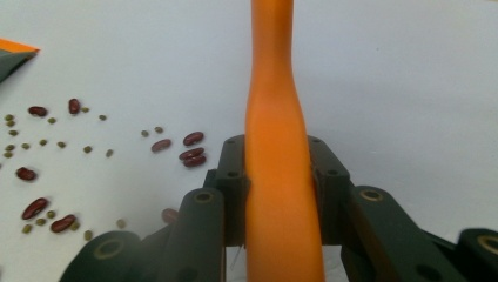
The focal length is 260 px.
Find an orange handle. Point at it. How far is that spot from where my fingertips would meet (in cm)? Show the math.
Where the fingertips would meet: at (268, 155), depth ≈ 11.2 cm
Orange handle: at (282, 227), depth ≈ 7.2 cm
Ahead = object depth - fingertip depth = 7.2 - 11.2 = -4.0 cm
Right of the fingertips ≈ 0.1 cm
Down from the fingertips ≈ 1.8 cm
Straight-line distance = √(ahead² + right² + down²) = √((-4.0)² + 0.1² + 1.8²) = 4.4 cm
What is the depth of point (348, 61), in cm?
20.5
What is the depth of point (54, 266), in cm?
15.0
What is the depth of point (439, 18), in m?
0.218
